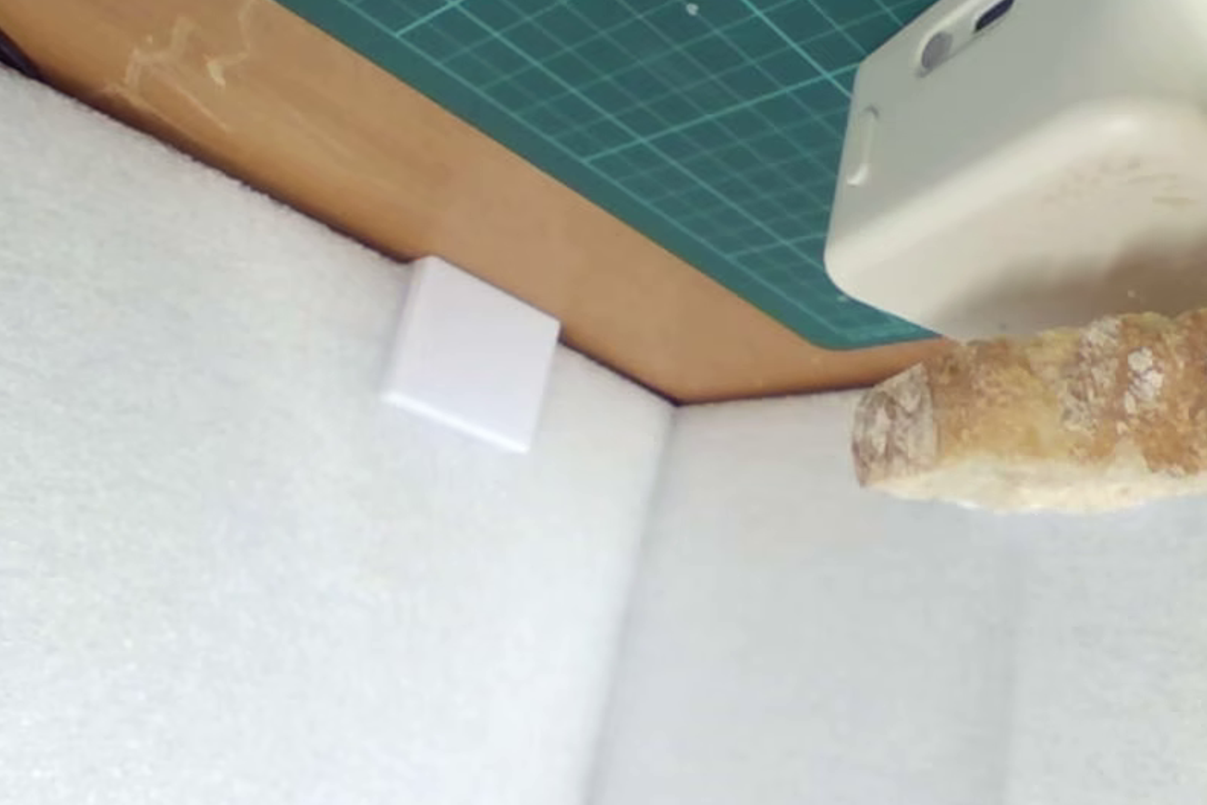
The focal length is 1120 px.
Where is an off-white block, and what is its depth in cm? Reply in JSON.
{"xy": [476, 337], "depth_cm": 53.2}
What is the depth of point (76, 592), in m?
0.418
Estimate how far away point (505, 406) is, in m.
0.541
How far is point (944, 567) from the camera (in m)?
0.488
